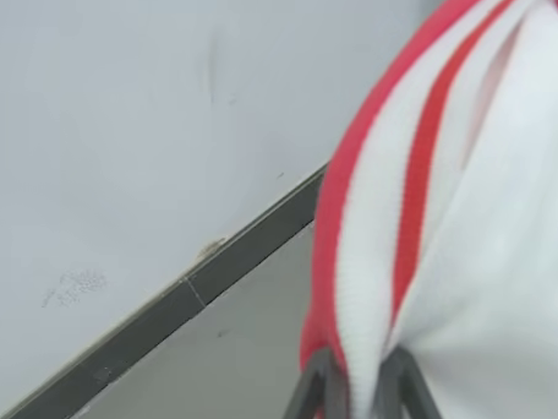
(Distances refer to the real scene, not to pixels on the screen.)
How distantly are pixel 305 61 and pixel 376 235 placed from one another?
1.413 ft

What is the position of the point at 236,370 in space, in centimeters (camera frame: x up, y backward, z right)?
(-13.9, -51.5, -3.6)

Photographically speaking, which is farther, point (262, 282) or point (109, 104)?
point (262, 282)

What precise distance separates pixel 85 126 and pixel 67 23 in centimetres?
6.6

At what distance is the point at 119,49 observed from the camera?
40.6 centimetres

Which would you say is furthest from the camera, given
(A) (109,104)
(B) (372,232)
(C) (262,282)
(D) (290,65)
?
(C) (262,282)

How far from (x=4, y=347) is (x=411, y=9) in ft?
1.402

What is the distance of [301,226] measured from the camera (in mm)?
591

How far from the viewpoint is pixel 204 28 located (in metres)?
0.433

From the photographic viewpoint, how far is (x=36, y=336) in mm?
478

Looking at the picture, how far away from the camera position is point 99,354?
520mm

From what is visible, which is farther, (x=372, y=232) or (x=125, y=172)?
(x=125, y=172)

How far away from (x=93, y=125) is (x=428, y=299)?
14.71 inches

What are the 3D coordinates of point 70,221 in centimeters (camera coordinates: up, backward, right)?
(-1.0, -44.8, -14.4)

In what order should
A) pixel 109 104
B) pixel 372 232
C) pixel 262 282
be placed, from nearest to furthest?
pixel 372 232
pixel 109 104
pixel 262 282

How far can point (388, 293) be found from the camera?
0.082m

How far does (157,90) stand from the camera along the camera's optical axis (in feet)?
1.431

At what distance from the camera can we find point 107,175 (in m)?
0.446

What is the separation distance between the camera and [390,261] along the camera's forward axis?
0.273 ft

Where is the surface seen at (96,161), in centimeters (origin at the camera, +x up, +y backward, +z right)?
(3.1, -43.6, -12.2)

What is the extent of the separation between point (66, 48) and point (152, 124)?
7.9cm

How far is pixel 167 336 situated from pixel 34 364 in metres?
0.112
